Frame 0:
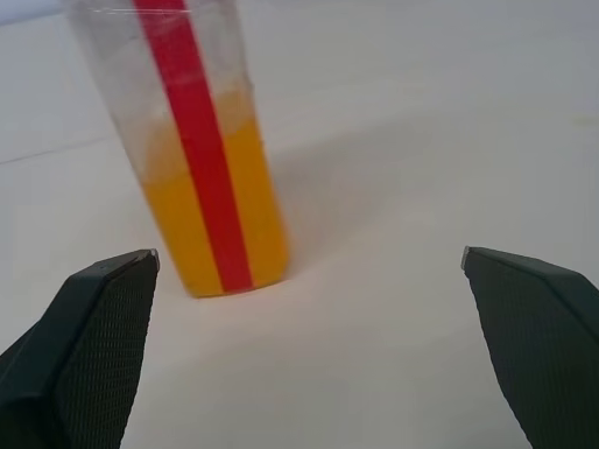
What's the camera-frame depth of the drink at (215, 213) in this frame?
Approximately 161 millimetres.

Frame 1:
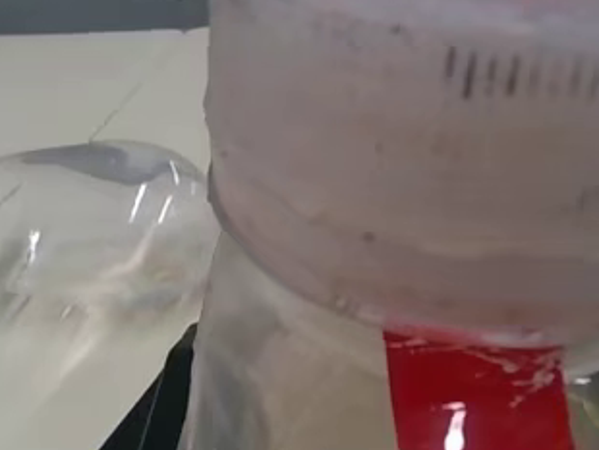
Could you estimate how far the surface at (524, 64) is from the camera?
Approximately 58 millimetres.

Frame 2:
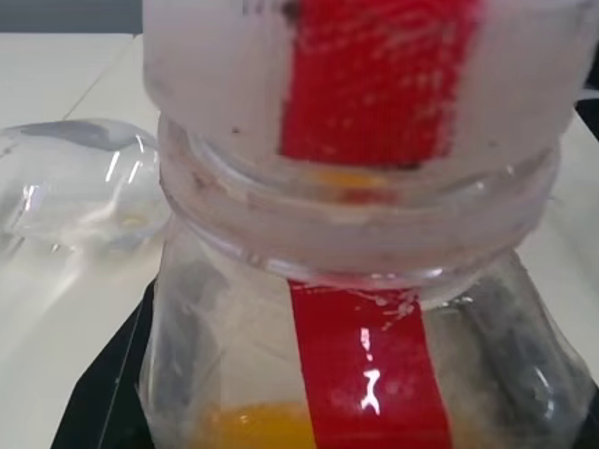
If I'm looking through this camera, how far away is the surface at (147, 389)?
Approximately 64 millimetres.

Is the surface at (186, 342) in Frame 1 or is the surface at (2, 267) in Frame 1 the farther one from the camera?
The surface at (2, 267) in Frame 1.

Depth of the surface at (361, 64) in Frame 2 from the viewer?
Approximately 80 millimetres.

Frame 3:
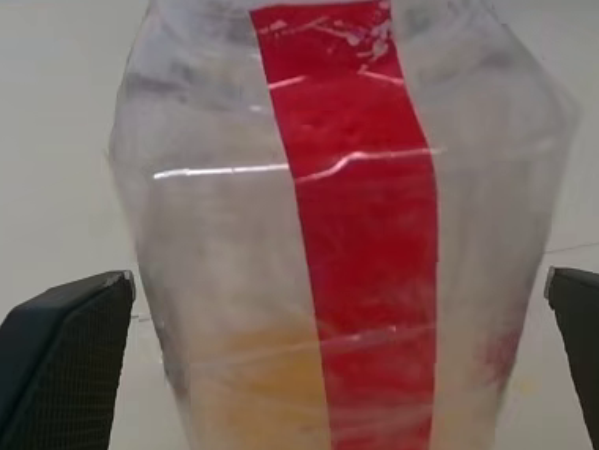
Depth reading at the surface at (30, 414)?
Approximately 63 millimetres.

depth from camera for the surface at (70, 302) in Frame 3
Approximately 78 millimetres.

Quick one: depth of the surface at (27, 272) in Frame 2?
Approximately 278 millimetres.

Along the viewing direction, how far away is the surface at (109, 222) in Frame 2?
Approximately 280 millimetres.

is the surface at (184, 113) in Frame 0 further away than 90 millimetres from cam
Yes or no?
Yes.

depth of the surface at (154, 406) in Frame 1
Approximately 69 millimetres.

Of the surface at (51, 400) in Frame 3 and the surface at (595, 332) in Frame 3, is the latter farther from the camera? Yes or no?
Yes.

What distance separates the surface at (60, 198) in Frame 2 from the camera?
Approximately 277 millimetres.

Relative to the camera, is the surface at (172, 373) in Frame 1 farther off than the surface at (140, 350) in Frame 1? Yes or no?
No.

